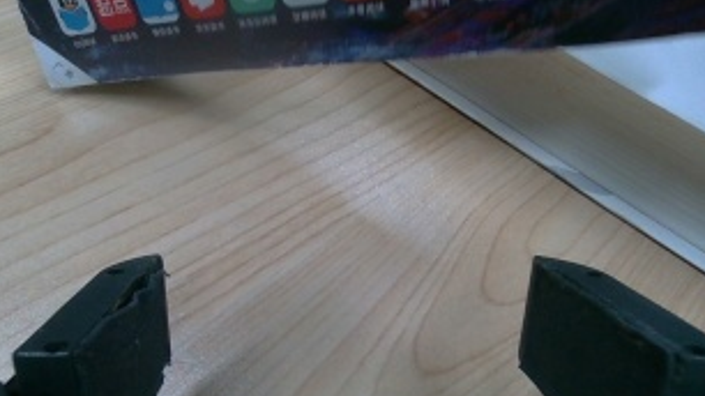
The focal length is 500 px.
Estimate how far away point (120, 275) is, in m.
0.083
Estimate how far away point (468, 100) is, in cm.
17.8
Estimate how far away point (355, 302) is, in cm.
13.1
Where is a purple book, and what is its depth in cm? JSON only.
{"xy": [383, 17], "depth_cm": 12.8}
